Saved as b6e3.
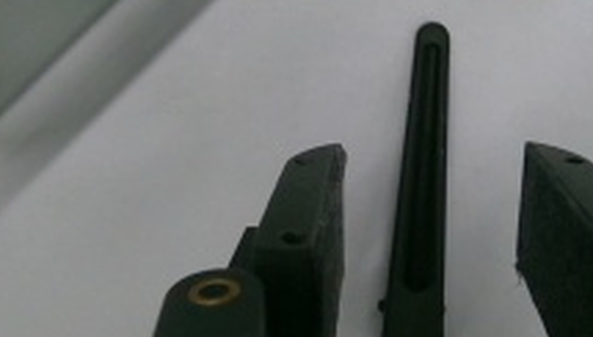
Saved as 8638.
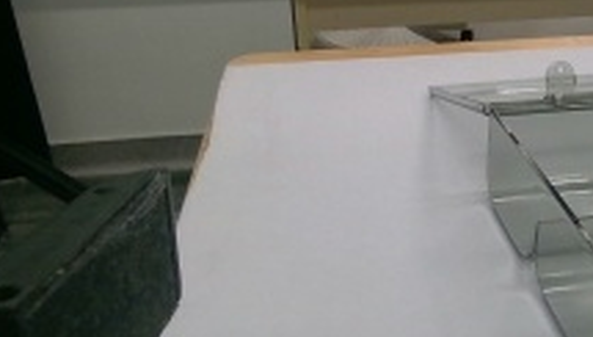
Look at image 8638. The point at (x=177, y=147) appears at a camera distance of 61.6 inches.
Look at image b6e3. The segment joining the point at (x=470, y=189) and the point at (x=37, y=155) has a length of 4.0 inches.
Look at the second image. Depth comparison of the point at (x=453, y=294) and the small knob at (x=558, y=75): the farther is the small knob at (x=558, y=75).
